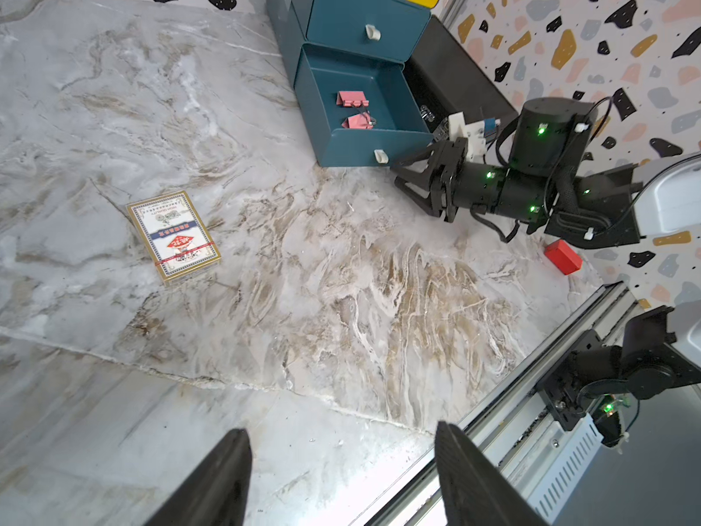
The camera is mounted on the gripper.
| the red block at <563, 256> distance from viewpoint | 56.7 cm |
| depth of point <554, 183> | 34.0 cm |
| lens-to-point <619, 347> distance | 42.7 cm |
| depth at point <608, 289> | 64.7 cm |
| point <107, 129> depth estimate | 33.8 cm |
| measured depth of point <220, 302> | 30.9 cm |
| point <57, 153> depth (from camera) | 30.6 cm |
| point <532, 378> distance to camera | 44.0 cm |
